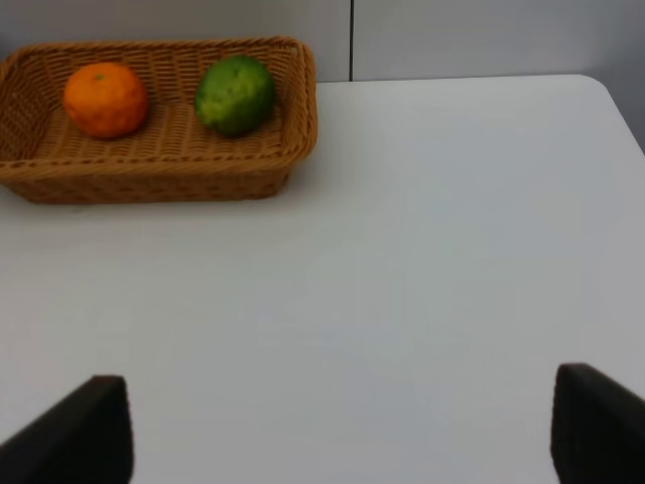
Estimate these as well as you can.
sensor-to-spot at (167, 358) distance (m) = 0.437
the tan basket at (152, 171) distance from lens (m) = 0.483
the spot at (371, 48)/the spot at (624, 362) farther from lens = spot at (371, 48)
